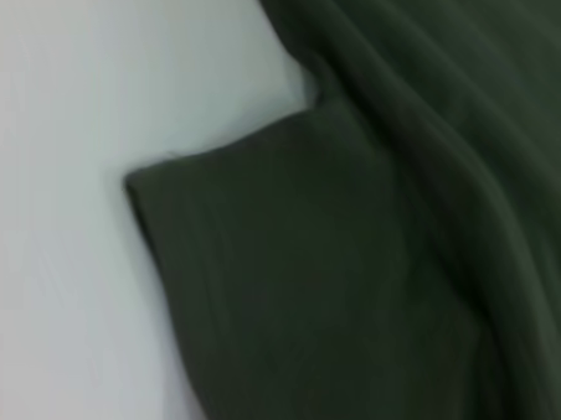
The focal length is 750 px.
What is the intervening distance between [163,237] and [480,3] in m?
0.19

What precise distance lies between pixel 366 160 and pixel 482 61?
0.09 metres

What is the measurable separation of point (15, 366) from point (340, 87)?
14.1 cm

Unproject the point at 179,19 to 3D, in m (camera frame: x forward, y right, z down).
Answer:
(0.241, -0.032, -0.061)

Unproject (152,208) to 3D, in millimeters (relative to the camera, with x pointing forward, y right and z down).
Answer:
(212, -36, 0)

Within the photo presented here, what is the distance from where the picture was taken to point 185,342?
0.21 m

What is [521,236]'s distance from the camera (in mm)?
265

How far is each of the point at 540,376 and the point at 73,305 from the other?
156 mm

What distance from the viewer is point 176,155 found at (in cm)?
22.5

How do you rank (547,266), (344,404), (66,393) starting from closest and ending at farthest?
(66,393) < (344,404) < (547,266)

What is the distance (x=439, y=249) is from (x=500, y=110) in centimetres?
7.8

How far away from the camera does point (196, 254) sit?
0.711 feet

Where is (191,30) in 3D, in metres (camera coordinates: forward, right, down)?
(0.242, -0.028, -0.058)

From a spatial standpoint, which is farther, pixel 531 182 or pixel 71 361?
pixel 531 182

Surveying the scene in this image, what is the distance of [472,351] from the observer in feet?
0.85

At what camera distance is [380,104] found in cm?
25.9

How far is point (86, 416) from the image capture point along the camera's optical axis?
0.19 metres

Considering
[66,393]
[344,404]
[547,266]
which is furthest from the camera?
[547,266]

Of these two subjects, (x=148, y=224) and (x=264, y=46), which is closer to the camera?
(x=148, y=224)

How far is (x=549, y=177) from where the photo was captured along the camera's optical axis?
310mm

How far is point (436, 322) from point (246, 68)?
105 millimetres

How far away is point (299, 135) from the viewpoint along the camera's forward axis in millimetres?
247

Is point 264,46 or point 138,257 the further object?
point 264,46
